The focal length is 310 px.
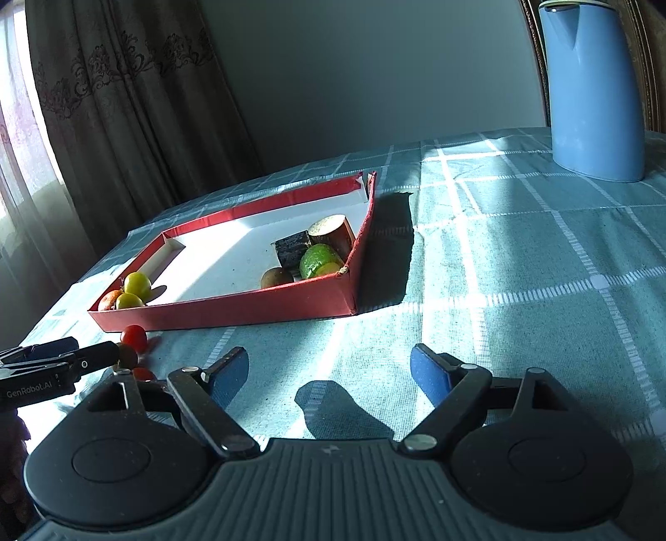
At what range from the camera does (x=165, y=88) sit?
925mm

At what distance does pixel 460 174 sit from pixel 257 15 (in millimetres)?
1212

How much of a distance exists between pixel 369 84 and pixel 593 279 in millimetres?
1077

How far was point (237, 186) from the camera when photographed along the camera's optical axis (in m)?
0.690

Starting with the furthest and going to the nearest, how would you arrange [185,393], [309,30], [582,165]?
[309,30] > [582,165] > [185,393]

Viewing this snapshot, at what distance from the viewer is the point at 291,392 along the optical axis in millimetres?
169

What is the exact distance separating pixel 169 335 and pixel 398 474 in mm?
261

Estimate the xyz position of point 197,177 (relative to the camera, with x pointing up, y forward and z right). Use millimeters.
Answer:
(390, 1101, -516)

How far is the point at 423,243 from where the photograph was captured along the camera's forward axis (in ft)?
0.825

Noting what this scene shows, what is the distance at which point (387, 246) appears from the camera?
0.867ft

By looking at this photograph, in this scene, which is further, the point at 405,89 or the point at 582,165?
the point at 405,89

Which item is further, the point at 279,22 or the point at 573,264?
the point at 279,22

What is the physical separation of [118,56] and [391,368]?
1303 millimetres

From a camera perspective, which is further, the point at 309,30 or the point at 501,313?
the point at 309,30

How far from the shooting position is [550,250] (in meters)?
0.189

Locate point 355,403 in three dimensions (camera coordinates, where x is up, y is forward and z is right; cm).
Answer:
(-6.4, 15.0, 1.3)

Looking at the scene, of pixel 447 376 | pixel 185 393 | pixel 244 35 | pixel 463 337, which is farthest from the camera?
pixel 244 35

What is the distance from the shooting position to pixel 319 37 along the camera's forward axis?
0.918 m

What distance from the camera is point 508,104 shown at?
30.61 inches

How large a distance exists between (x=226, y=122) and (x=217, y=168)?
0.784 feet

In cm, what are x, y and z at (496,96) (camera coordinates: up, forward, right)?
(58.8, 78.5, 54.3)

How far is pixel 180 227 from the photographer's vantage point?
42.1 cm

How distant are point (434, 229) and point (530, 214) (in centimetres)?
9.3
